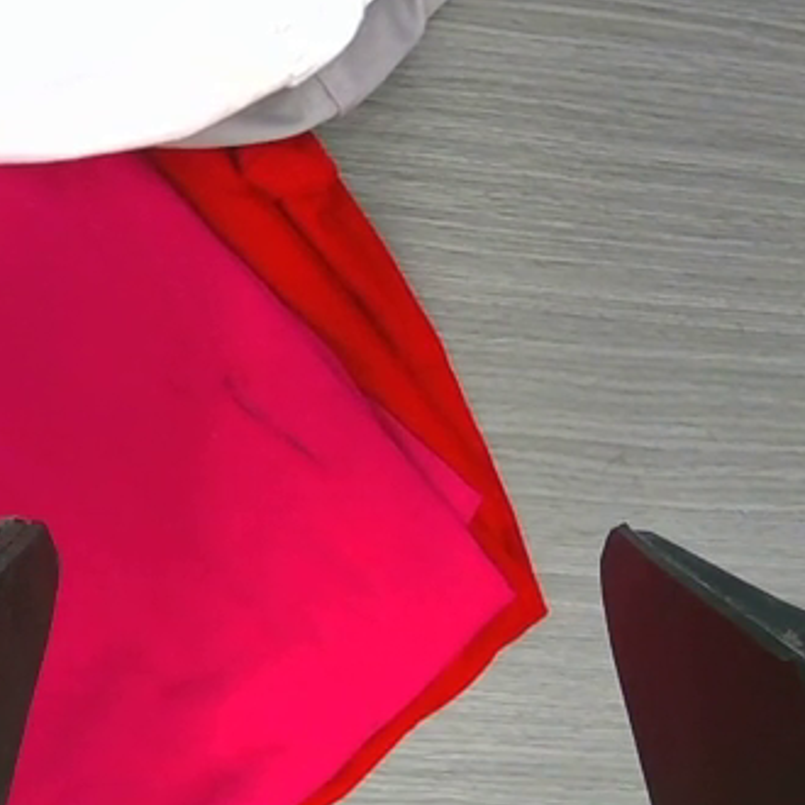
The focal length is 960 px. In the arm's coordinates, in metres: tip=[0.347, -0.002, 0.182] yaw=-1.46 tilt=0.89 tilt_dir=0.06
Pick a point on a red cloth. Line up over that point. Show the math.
Red cloth: pixel (279, 201)
Where the gripper would land: (303, 497)
Error right in the picture ≈ -0.007 m
Error up in the picture ≈ 0.090 m
Picture right, in the arm's axes = (cos(yaw), sin(yaw)) = (cos(-1.46), sin(-1.46)) = (0.111, -0.994)
Picture up, in the arm's axes = (-sin(yaw), cos(yaw)) = (0.994, 0.111)
Move = error right × picture right + error up × picture up = -0.007 × (0.111, -0.994) + 0.090 × (0.994, 0.111) = (0.089, 0.017) m
Target = tip + move = (0.347, -0.002) + (0.089, 0.017) = (0.436, 0.015) m
Distance to move = √(0.089² + 0.017²) = 0.091 m
Lined up before moving (within 0.02 m)? 0.091 ≥ 0.02, so no
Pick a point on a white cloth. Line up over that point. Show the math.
White cloth: pixel (13, 1)
Where the gripper would land: (303, 497)
Error right in the picture ≈ -0.083 m
Error up in the picture ≈ 0.142 m
Picture right, in the arm's axes = (cos(yaw), sin(yaw)) = (cos(-1.46), sin(-1.46)) = (0.111, -0.994)
Picture up, in the arm's axes = (-sin(yaw), cos(yaw)) = (0.994, 0.111)
Move = error right × picture right + error up × picture up = -0.083 × (0.111, -0.994) + 0.142 × (0.994, 0.111) = (0.132, 0.098) m
Target = tip + move = (0.347, -0.002) + (0.132, 0.098) = (0.479, 0.096) m
Distance to move = √(0.132² + 0.098²) = 0.164 m
Lined up before moving (within 0.02 m)? 0.164 ≥ 0.02, so no
